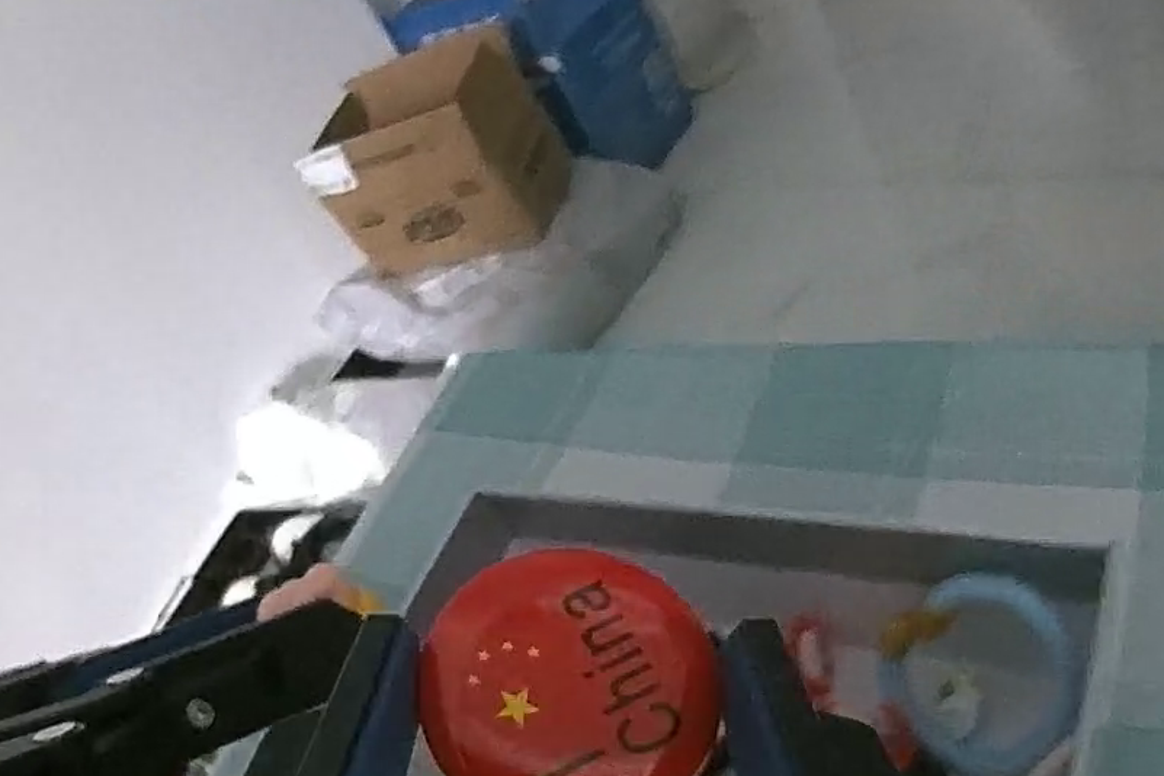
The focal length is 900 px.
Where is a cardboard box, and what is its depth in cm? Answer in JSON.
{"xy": [442, 163], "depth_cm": 101.7}
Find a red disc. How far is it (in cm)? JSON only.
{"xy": [570, 682], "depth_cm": 11.8}
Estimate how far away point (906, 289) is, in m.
0.933
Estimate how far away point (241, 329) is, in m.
1.098
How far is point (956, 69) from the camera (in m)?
1.181
